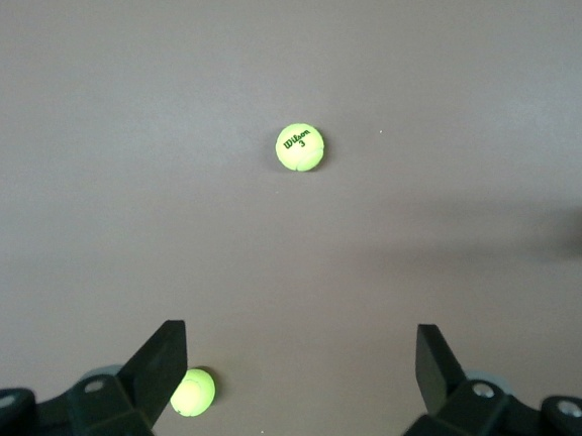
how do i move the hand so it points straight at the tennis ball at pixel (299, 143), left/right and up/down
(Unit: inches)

1.1in to the left and 4.1in up

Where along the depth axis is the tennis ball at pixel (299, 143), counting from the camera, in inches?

21.3in

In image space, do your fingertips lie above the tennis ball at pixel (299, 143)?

no

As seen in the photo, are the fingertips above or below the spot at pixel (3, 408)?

above

